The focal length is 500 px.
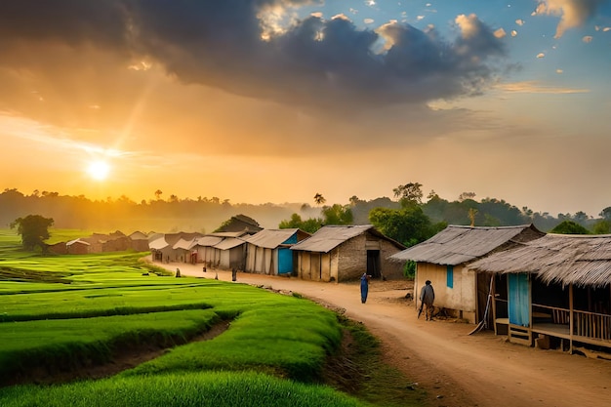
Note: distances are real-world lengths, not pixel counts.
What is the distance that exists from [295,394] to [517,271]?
46.4ft

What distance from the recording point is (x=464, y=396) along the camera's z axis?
54.8 feet

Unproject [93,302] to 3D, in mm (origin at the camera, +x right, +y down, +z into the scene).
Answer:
(-12976, 6026, 30828)

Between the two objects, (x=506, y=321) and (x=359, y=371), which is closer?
(x=359, y=371)

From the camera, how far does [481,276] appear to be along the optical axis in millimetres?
30250

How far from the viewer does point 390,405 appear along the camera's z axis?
16.1 meters

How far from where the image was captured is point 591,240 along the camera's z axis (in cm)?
2525

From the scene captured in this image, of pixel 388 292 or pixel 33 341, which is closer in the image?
pixel 33 341

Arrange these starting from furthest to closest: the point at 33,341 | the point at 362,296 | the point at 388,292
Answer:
the point at 388,292
the point at 362,296
the point at 33,341

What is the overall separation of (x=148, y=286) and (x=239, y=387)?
33.3 meters

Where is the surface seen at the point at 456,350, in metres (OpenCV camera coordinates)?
(6.95, 6.79, 23.25)

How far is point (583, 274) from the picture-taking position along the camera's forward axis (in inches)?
830

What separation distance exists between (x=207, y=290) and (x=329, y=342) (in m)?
21.7

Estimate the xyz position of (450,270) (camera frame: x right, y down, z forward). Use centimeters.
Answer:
(932, 433, 3244)

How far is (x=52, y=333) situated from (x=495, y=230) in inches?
1063

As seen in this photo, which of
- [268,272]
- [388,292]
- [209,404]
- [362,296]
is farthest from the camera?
[268,272]

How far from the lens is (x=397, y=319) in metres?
31.8

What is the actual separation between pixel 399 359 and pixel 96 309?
650 inches

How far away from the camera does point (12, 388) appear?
47.7ft

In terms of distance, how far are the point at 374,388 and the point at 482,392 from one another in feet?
12.2

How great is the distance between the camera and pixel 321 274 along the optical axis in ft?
191

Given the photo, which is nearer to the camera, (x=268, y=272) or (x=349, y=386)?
(x=349, y=386)

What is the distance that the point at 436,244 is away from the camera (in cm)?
3653
